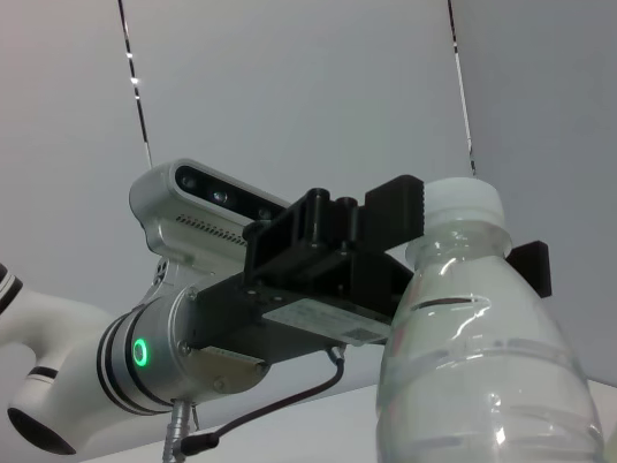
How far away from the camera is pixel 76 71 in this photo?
74.4 cm

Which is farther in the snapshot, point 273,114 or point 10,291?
point 273,114

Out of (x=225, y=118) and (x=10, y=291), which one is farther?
(x=225, y=118)

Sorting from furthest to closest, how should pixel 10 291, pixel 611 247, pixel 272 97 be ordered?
pixel 272 97 > pixel 611 247 > pixel 10 291

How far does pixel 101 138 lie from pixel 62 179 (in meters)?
0.059

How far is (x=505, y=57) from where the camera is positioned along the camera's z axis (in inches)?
30.26

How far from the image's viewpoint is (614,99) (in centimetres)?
62.0

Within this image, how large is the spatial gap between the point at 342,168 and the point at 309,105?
0.084 metres

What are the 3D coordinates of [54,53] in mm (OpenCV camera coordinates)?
(-264, -185, 738)

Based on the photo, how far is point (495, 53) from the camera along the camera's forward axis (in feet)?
2.574

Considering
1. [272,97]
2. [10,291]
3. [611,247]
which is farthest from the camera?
[272,97]

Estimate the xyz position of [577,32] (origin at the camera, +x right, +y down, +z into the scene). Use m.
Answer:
(0.252, -0.186, 0.652)

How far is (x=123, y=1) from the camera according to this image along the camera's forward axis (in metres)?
0.754

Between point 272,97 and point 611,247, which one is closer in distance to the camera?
point 611,247

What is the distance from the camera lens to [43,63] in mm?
736

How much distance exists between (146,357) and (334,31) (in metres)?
0.558

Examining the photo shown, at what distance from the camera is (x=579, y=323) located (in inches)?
28.85

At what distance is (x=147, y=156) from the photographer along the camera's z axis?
76.6cm

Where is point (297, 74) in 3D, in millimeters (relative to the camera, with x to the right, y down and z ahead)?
(-13, -182, 809)

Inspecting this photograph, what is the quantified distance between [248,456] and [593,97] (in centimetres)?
47.4

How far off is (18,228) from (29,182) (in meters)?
0.049

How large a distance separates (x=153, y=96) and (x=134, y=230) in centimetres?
14.8

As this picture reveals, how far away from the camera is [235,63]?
31.07 inches
